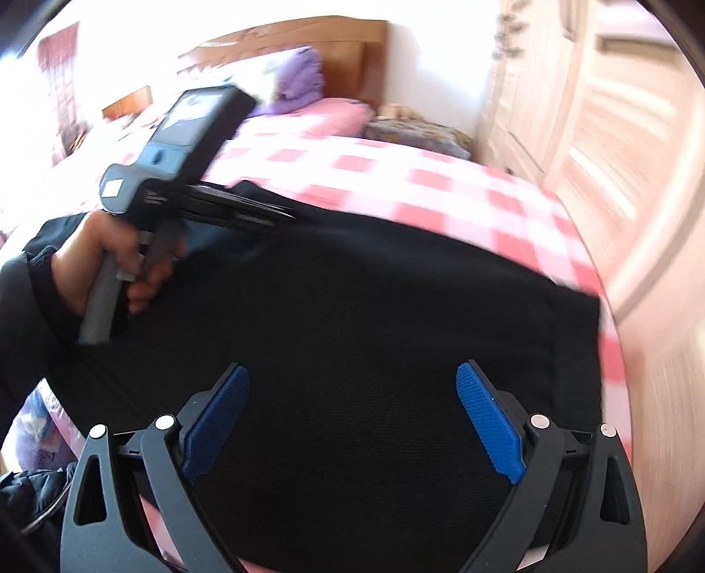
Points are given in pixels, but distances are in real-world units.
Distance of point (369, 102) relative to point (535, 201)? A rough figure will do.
About 1.42 meters
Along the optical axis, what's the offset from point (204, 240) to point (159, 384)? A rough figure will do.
About -0.08 meters
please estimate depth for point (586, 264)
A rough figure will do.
About 0.26 meters
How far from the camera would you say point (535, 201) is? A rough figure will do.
About 0.35 meters
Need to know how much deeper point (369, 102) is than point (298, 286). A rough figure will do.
About 1.15 meters
